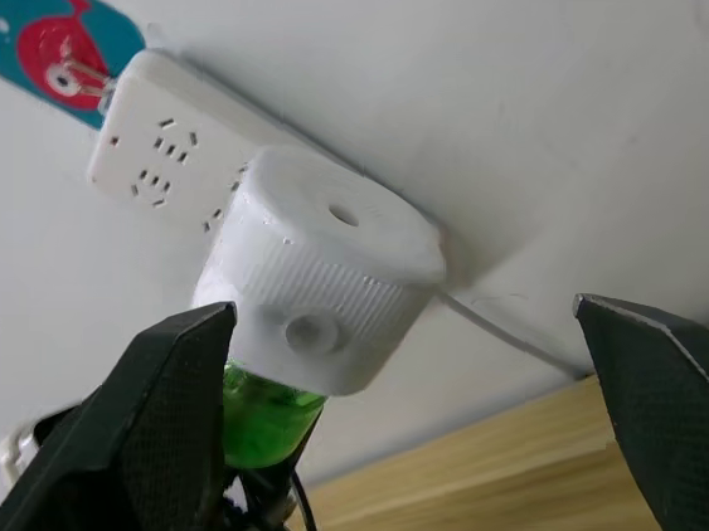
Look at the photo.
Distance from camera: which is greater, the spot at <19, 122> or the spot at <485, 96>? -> The spot at <19, 122>
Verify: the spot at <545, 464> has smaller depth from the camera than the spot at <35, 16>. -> Nope
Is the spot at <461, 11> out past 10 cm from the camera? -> Yep
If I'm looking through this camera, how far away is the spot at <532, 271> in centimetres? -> 30.2 cm
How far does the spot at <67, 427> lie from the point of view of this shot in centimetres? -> 6.1 cm
